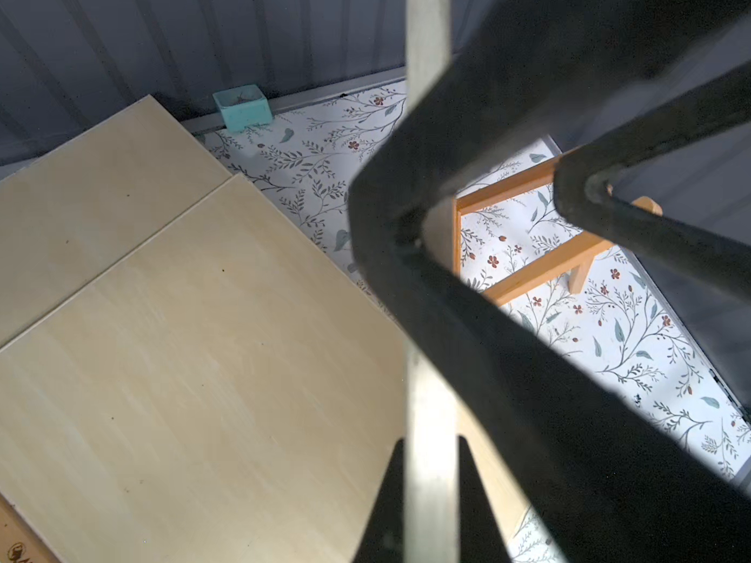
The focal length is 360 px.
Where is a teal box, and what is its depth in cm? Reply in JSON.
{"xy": [242, 104], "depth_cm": 47.0}
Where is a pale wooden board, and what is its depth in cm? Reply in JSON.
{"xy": [4, 256], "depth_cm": 33.9}
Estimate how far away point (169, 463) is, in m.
0.31
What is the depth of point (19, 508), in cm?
27.7
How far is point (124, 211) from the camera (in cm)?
37.4
